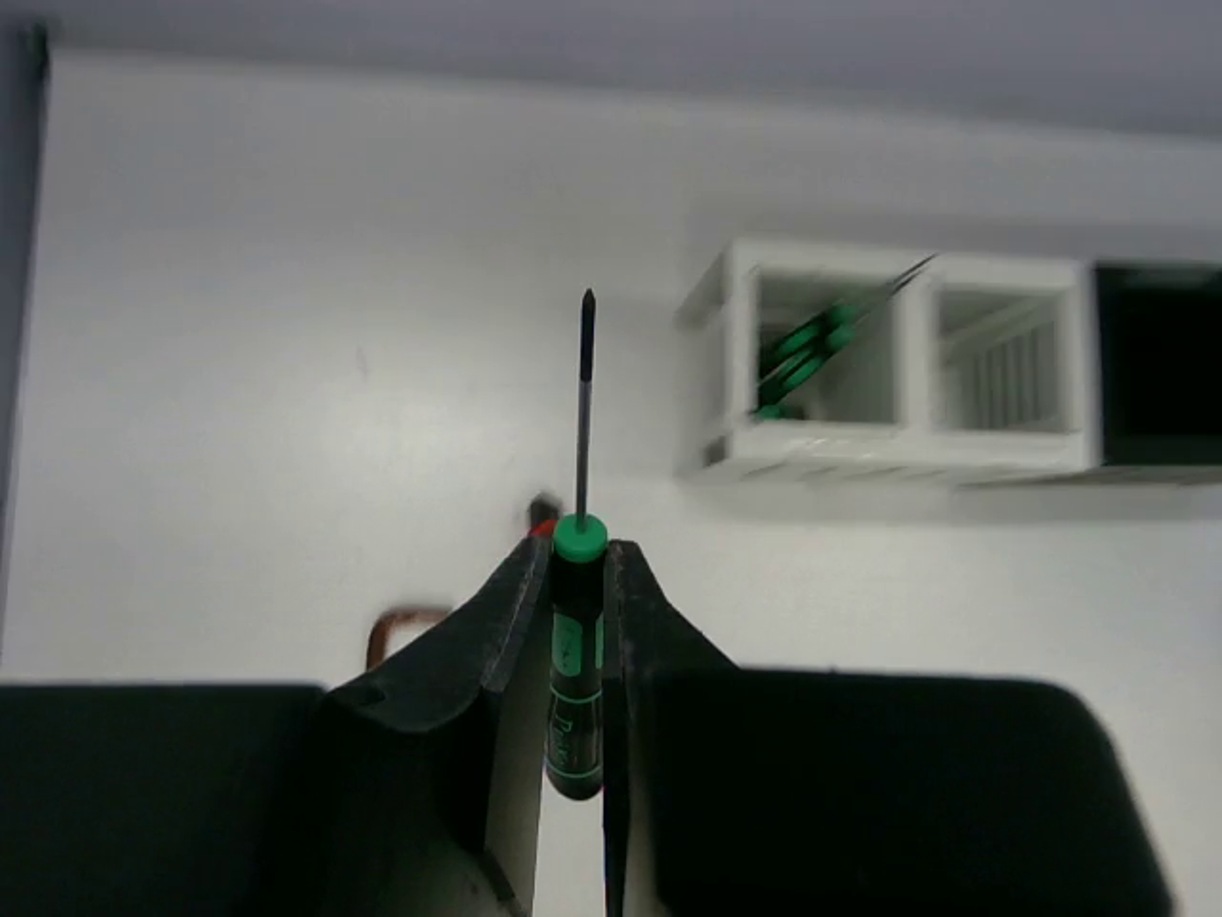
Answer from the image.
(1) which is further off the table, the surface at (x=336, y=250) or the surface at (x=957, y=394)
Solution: It's the surface at (x=957, y=394).
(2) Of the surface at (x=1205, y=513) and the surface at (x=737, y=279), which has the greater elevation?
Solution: It's the surface at (x=737, y=279).
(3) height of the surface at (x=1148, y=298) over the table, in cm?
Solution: It's 11.9 centimetres up.
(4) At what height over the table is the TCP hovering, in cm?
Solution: The drop is 29.8 centimetres.
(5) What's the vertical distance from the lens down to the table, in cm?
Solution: The camera is at 44.8 centimetres.
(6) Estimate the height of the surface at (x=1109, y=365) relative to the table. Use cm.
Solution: Its height is 12.2 centimetres.
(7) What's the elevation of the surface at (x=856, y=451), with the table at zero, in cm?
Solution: Its height is 12.4 centimetres.
